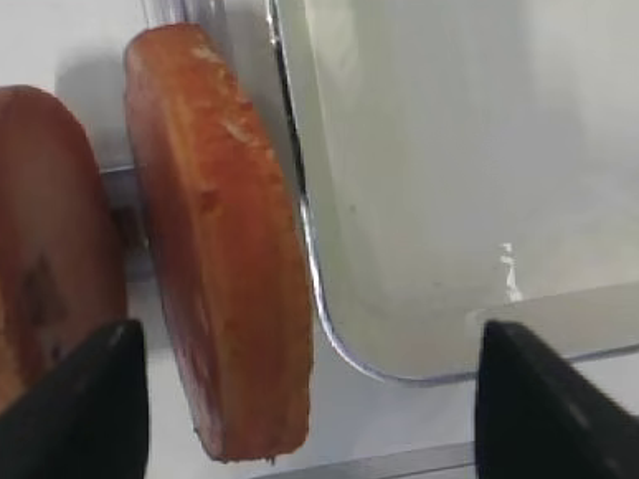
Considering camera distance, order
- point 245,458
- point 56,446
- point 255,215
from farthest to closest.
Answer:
point 245,458
point 255,215
point 56,446

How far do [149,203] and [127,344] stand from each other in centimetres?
9.5

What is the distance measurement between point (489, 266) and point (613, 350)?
4.1cm

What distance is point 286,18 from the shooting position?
219 mm

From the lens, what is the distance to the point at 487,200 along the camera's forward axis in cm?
23.9

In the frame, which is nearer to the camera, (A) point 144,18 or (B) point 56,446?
(B) point 56,446

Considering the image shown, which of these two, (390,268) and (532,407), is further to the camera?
(390,268)

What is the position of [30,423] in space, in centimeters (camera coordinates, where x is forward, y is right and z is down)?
(8.8, -3.1, 1.9)

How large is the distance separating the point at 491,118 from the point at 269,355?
0.393ft

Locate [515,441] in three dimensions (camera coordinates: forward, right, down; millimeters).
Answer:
(104, 24, 25)

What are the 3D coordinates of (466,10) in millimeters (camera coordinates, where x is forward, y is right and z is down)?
(223, 41, -64)

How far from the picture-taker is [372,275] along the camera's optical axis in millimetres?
244

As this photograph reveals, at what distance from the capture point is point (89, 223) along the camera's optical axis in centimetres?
19.9

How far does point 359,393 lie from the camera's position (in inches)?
10.09

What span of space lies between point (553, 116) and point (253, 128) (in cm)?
12.1

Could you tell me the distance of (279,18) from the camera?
8.57 inches

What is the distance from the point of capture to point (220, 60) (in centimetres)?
15.8

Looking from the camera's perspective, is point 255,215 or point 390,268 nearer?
point 255,215

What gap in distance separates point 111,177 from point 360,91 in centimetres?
7.5

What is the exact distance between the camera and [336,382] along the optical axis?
255 mm

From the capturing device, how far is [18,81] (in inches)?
8.70

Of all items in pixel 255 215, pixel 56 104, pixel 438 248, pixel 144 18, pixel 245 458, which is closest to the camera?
pixel 255 215

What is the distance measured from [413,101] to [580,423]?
15.2cm
